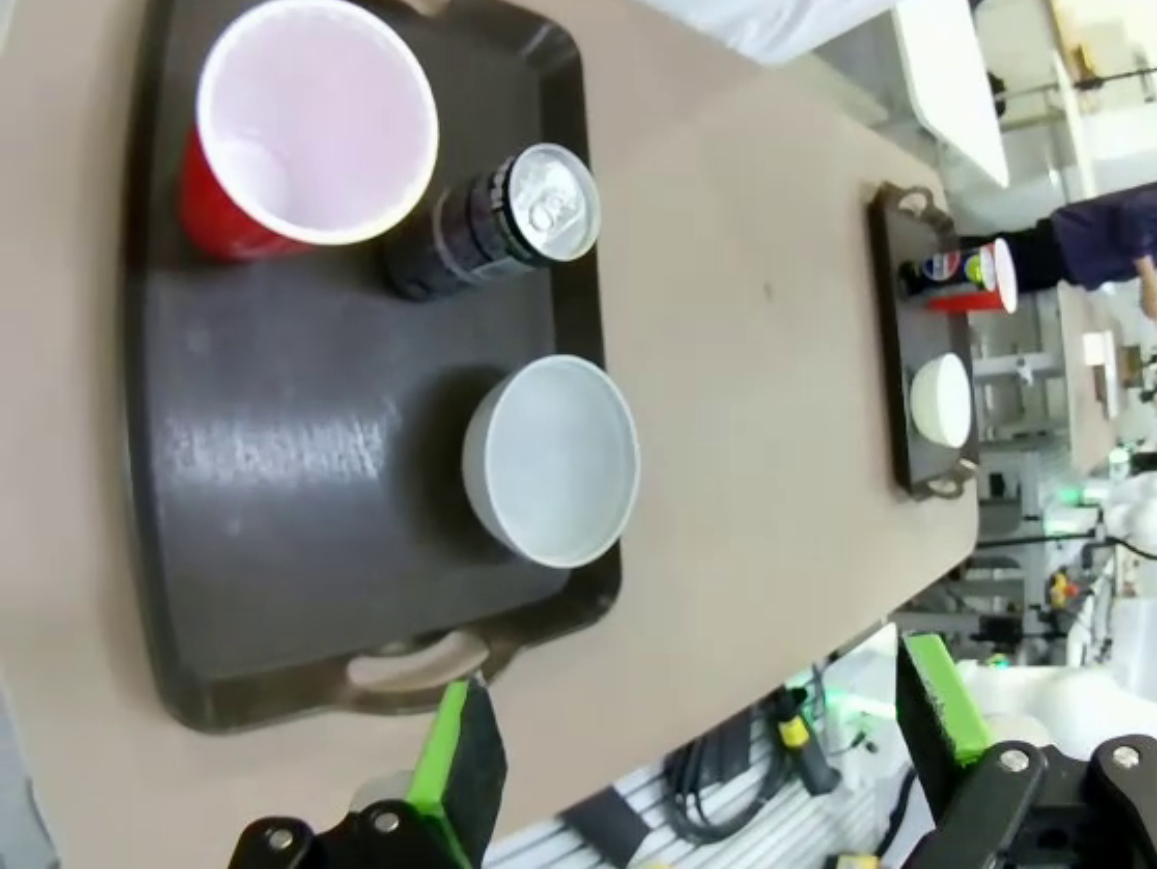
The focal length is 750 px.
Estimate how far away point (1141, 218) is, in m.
2.03
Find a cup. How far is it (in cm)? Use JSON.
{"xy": [312, 152], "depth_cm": 31.3}
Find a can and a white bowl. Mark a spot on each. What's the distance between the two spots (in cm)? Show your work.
Can: pixel (523, 216), depth ≈ 30.1 cm
White bowl: pixel (550, 465), depth ≈ 43.4 cm
Difference across the image ≈ 11.7 cm
Depth difference = 43.4 - 30.1 = 13.3 cm
Straight-line distance = sqrt(difference across the image^2 + depth difference^2) = sqrt(11.7^2 + 13.3^2) = 17.7 cm
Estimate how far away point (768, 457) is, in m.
0.65
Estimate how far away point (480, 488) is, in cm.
37.3
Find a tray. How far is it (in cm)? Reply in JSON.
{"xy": [301, 401], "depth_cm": 33.3}
